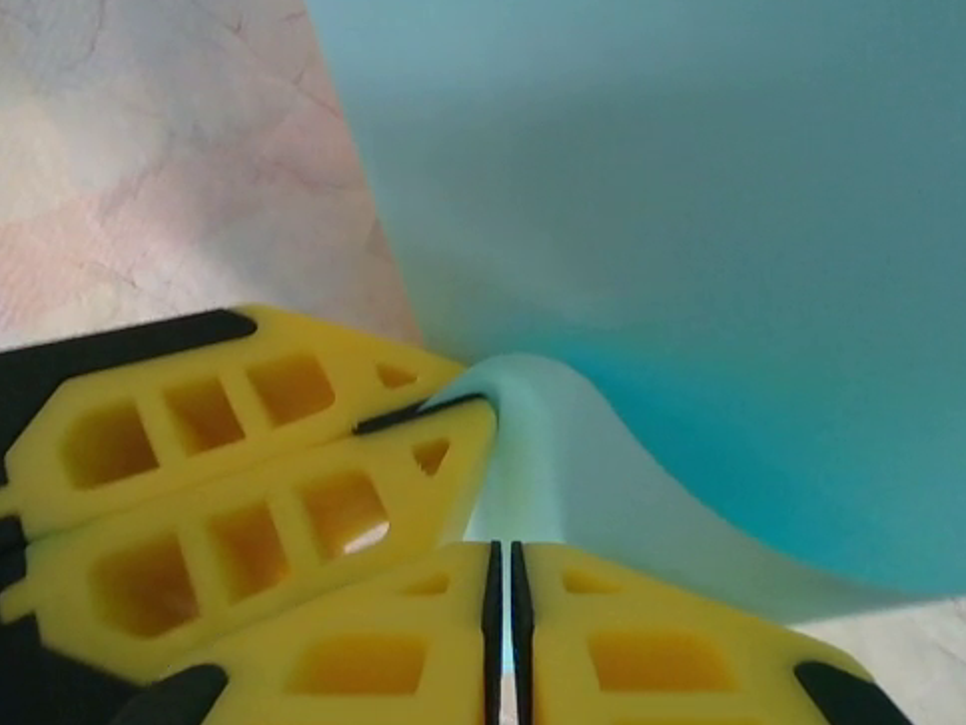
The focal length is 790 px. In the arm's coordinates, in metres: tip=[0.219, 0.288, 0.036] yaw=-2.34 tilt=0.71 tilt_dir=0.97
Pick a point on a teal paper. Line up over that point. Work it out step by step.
Teal paper: at (745, 100)
Where the gripper would land: (616, 465)
Offset right in the picture ≈ 0.010 m
Offset up in the picture ≈ 0.054 m
Picture right, in the arm's axes = (cos(yaw), sin(yaw)) = (cos(-2.34), sin(-2.34)) = (-0.696, -0.718)
Picture up, in the arm's axes = (-sin(yaw), cos(yaw)) = (0.718, -0.696)
Move = offset right · picture right + offset up · picture up = 0.010 · (-0.696, -0.718) + 0.054 · (0.718, -0.696) = (0.032, -0.045) m
Target = tip + move = (0.219, 0.288) + (0.032, -0.045) = (0.251, 0.243) m
Distance to move = √(0.032² + (-0.045)²) = 0.055 m
Lined up before moving (within 0.02 m)? 0.055 ≥ 0.02, so no
